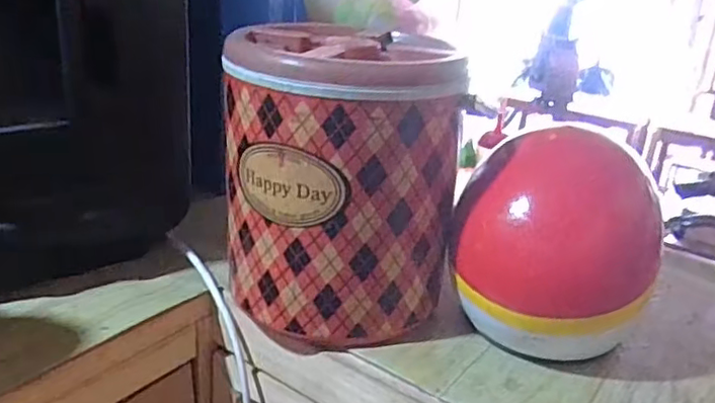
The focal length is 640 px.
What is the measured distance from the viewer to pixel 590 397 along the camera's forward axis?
677 millimetres

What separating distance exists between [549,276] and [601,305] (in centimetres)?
6.1

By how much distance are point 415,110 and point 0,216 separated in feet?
1.594

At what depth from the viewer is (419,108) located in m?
0.629

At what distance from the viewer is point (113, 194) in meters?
0.793

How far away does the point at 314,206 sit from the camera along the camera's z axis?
65.4 centimetres

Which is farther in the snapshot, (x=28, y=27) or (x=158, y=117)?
(x=158, y=117)

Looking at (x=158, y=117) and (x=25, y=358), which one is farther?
(x=158, y=117)

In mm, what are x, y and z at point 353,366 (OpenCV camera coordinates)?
(-4, 182, 710)

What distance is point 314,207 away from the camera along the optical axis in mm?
654

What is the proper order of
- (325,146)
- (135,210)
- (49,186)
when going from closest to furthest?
(325,146) < (49,186) < (135,210)

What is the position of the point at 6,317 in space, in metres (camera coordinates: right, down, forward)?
(-0.408, 0.135, 0.745)

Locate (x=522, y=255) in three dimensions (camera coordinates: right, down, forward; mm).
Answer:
(176, 58, 685)

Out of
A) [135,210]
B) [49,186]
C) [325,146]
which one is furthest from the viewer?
[135,210]

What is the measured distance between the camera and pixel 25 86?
0.700 metres

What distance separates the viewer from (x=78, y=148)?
29.37 inches

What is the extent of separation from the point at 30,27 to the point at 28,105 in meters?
0.085

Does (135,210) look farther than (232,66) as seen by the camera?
Yes

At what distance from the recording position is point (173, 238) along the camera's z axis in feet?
2.949

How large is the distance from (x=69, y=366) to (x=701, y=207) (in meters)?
2.425

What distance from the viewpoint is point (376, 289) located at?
2.288ft

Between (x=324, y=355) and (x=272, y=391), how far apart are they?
0.125 metres

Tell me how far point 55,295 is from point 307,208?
362 mm
